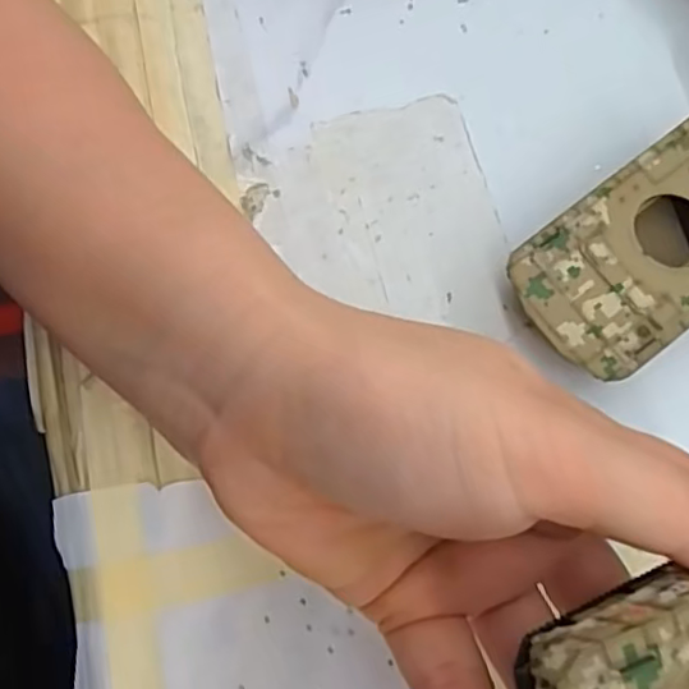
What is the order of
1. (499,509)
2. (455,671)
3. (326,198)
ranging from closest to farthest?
(499,509) → (455,671) → (326,198)

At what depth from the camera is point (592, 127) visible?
272 mm

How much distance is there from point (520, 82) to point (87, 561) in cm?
22.1

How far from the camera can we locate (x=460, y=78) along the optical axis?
0.274 metres

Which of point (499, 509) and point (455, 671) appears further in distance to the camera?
point (455, 671)

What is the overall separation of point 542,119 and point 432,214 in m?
0.057

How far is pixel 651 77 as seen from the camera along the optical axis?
27.9 centimetres

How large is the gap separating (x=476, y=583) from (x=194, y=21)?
8.46 inches

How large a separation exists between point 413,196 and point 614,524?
0.471 ft

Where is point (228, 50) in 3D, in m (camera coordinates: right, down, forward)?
(-0.044, -0.111, 0.267)

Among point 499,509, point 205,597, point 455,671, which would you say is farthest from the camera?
point 205,597

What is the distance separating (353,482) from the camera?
148mm

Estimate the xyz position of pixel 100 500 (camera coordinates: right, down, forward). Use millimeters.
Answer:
(-75, 46, 227)

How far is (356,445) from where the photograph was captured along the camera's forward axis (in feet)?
0.478

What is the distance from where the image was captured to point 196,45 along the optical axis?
0.265 m

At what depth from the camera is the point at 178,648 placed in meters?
0.219

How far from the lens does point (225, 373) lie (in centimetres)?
15.9

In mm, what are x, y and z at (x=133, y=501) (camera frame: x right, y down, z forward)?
(-64, 46, 225)

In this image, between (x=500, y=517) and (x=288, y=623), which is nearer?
(x=500, y=517)

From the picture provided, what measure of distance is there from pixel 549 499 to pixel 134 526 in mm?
131

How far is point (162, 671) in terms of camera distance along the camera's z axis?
218 millimetres

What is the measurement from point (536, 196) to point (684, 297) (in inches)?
2.35
